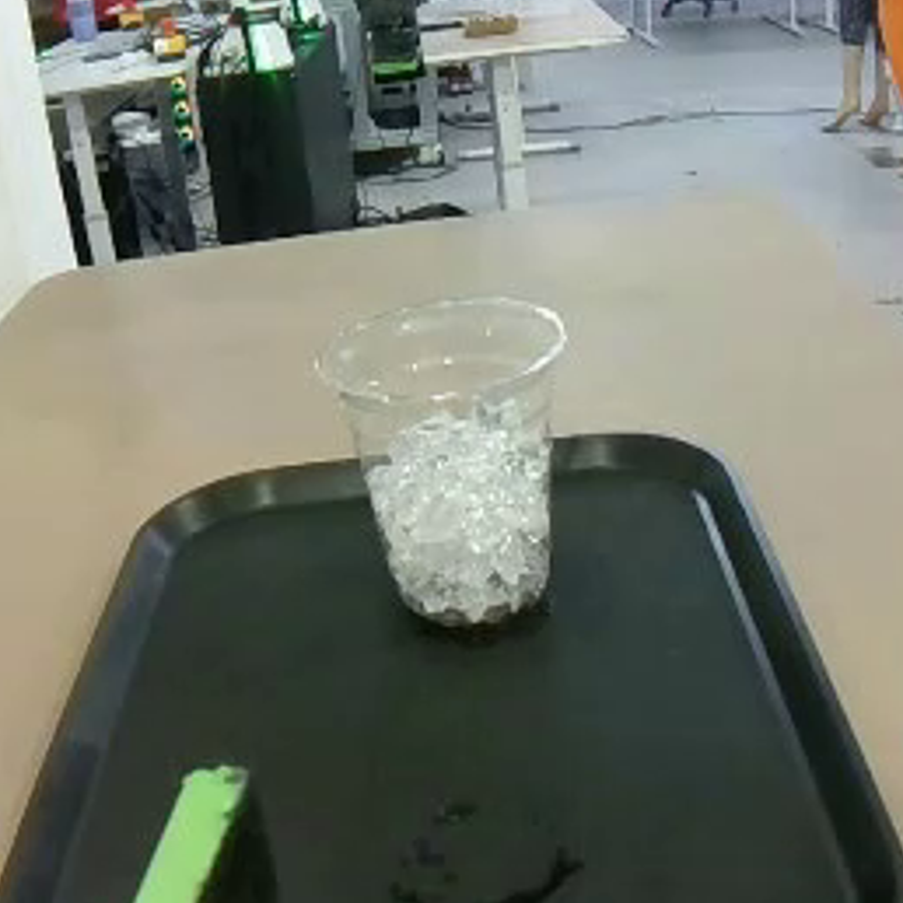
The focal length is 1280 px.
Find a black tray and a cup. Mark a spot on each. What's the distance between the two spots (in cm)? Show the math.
Black tray: at (589, 845), depth ≈ 35.0 cm
Cup: at (467, 442), depth ≈ 42.5 cm
Difference across the image ≈ 11.8 cm
Depth difference = 42.5 - 35.0 = 7.5 cm
Total distance = √(difference across the image² + depth difference²) = √(11.8² + 7.5²) = 14.0 cm
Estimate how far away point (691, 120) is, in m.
5.271
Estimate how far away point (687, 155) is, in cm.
476.4
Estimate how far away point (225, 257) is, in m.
0.962
